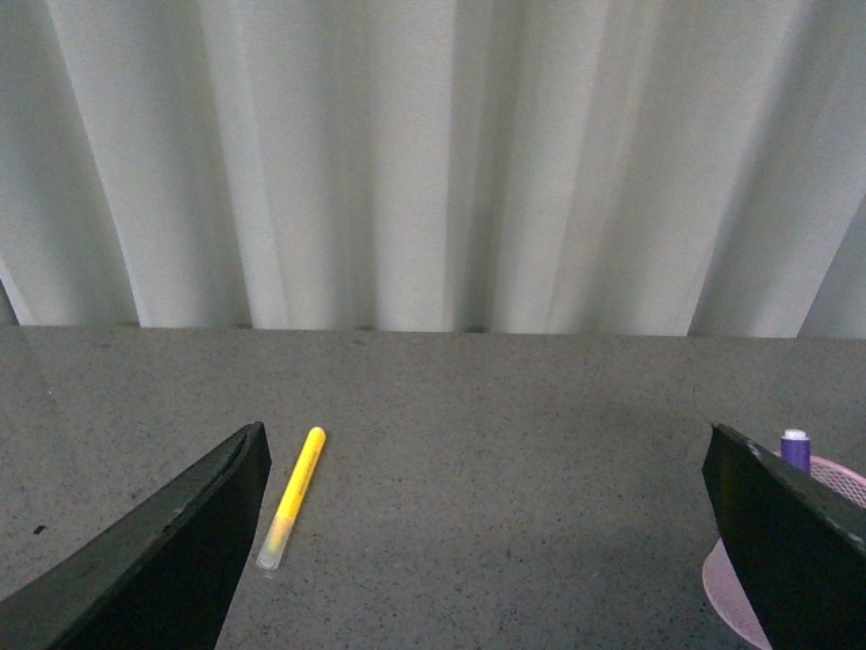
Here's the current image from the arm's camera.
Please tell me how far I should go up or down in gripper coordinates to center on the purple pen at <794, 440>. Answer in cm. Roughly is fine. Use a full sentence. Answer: The up/down move of the end effector in its own frame that lines it up with the purple pen at <794, 440> is 16 centimeters down.
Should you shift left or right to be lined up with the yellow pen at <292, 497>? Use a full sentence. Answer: For alignment with the yellow pen at <292, 497>, the direction of travel is left.
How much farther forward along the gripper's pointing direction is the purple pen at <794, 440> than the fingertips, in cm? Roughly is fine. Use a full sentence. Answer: To be level with the purple pen at <794, 440>, the gripper must still advance 18 centimeters.
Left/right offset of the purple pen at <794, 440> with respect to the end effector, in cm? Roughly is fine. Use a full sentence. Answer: The lateral shift required before the jaws line up with the purple pen at <794, 440> is 22 centimeters to the right.
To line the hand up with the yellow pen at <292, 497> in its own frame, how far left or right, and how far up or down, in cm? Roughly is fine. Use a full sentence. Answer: To center the yellow pen at <292, 497> on the tool axis, the gripper moves 12 centimeters to the left and 25 centimeters down.
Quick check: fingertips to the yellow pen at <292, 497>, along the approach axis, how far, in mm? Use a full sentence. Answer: For the fingertips to be even with the yellow pen at <292, 497>, the arm must advance 217 millimeters.
